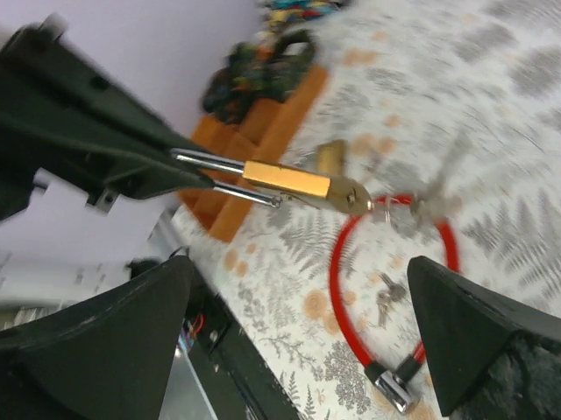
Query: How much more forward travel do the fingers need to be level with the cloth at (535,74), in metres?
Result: 0.307 metres
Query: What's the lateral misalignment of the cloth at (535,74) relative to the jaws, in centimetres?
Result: right: 26.0 centimetres
